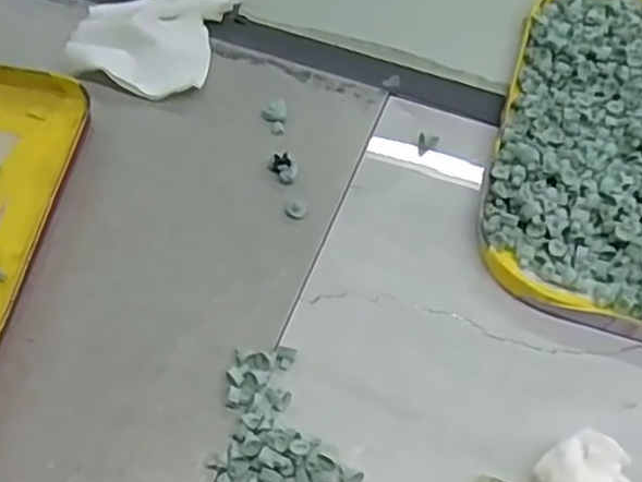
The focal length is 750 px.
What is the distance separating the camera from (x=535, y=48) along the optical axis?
389 millimetres

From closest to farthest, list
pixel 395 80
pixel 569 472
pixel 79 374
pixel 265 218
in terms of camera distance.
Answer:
pixel 569 472
pixel 79 374
pixel 265 218
pixel 395 80

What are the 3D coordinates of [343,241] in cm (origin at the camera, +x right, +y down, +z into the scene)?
(1.0, 0.0, 34.4)

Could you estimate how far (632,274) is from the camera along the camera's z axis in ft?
1.094

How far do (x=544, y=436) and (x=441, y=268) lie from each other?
81 millimetres

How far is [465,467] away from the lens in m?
0.296

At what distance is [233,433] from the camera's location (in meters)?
0.291

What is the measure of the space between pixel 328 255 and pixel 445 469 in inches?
4.06

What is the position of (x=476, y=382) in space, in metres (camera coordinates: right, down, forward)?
(0.063, 0.058, 0.315)

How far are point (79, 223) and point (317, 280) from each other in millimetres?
113

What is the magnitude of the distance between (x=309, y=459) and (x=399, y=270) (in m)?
0.096

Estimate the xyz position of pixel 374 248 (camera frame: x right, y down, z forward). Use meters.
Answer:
(0.024, 0.003, 0.343)

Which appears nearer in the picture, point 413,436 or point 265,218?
point 413,436

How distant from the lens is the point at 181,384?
1.000 ft

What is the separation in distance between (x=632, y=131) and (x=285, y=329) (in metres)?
0.190

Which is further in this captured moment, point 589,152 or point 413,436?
point 589,152

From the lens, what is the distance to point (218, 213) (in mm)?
348

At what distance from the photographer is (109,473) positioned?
284 mm

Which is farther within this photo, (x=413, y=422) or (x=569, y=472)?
(x=413, y=422)

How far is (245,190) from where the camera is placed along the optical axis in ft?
1.159

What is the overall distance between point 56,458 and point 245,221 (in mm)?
131

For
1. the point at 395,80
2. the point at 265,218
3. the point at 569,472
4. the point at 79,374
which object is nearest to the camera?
the point at 569,472

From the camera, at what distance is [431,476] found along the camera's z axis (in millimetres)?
293
